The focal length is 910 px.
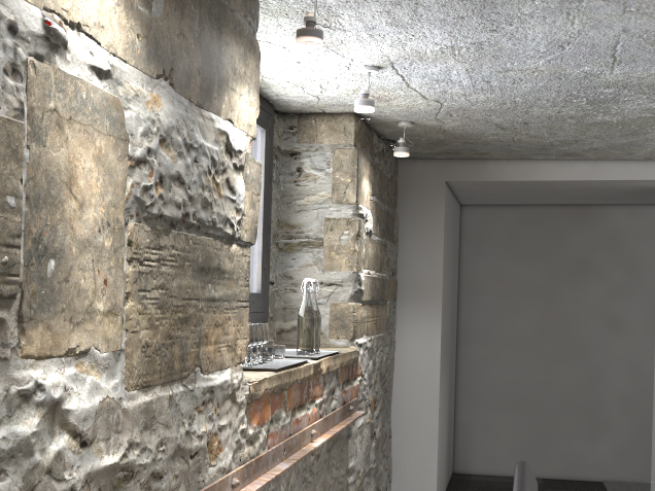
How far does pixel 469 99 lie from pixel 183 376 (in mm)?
2191

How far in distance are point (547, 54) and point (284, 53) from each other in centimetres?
90

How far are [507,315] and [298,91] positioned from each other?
3.42 metres

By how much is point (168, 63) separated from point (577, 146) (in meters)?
3.39

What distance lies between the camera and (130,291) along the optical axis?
1799mm

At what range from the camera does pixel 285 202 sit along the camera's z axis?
14.0 feet

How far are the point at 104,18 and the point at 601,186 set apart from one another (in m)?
4.43

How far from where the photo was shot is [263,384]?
262 cm

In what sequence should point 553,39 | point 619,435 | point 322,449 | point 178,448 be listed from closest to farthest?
1. point 178,448
2. point 553,39
3. point 322,449
4. point 619,435

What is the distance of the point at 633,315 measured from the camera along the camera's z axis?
6.50 meters

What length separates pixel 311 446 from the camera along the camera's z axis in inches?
123

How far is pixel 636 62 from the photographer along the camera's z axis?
10.3 ft

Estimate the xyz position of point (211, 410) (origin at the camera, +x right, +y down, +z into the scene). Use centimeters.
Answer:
(-29, 41, 225)

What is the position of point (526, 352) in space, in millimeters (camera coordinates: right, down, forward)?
(1473, 791, 6648)

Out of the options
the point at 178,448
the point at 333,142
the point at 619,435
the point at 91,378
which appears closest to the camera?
the point at 91,378

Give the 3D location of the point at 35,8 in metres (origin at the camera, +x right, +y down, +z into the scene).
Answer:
(-0.45, -0.36, 1.47)

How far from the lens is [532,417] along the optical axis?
260 inches

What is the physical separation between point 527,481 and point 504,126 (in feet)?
7.79

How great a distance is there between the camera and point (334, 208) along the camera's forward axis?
4223 millimetres

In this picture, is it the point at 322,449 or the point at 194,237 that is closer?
the point at 194,237

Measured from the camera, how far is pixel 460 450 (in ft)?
22.0

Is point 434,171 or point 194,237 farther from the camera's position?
point 434,171

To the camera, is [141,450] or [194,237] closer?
[141,450]
